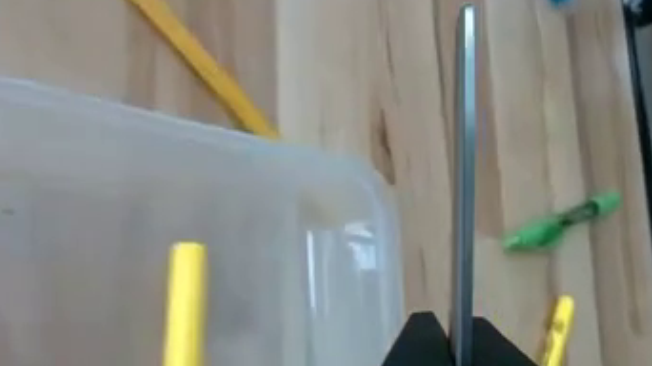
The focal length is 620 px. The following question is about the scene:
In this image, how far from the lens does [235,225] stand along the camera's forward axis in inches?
7.77

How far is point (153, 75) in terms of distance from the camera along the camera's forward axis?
195 mm

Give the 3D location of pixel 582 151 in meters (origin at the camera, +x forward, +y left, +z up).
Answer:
(0.367, -0.158, 0.020)

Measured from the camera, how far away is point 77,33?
18.3 cm

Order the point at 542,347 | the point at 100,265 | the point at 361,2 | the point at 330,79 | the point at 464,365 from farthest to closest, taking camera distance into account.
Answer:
the point at 542,347 > the point at 361,2 > the point at 330,79 > the point at 100,265 > the point at 464,365

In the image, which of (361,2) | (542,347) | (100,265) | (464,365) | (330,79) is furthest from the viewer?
(542,347)

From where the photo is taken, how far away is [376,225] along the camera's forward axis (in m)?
0.201

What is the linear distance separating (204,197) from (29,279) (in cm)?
5.3

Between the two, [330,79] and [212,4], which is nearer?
[212,4]

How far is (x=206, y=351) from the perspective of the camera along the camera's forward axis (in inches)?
7.21

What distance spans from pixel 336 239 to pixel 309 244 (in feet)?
0.040

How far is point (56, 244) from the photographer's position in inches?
6.51

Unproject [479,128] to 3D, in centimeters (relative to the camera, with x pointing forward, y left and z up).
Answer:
(29.9, -7.5, 2.7)

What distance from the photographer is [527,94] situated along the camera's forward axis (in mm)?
337

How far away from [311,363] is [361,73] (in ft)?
0.381

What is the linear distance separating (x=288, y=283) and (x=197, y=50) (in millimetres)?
78

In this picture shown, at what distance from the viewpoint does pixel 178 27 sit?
201mm

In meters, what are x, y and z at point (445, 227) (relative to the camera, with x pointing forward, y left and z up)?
(0.266, -0.052, -0.020)

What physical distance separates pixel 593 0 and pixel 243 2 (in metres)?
0.305

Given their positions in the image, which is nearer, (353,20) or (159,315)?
(159,315)

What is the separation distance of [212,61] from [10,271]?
0.086 m

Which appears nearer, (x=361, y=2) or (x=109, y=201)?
(x=109, y=201)

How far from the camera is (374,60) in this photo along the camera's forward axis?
10.24 inches
